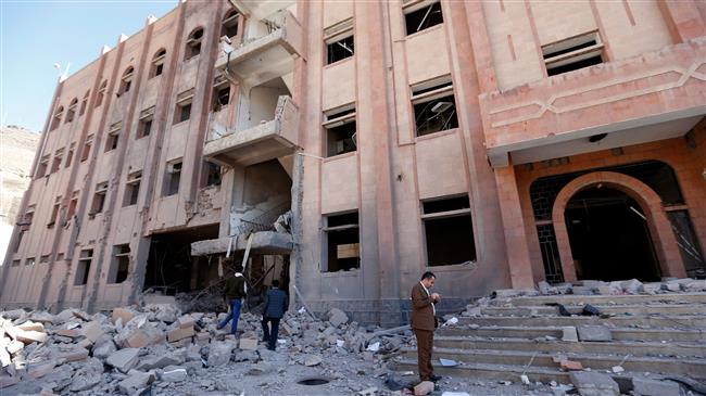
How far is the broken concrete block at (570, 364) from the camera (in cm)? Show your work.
Endpoints: (560, 364), (583, 367)
True size ≈ 32.5 cm
Apparent size = √((583 − 560)² + (367 − 364)²) = 23 px
Focal length ≈ 340 px
Depth = focal length × true size ÷ apparent size = 340 × 32.5 ÷ 23 = 480.4 cm
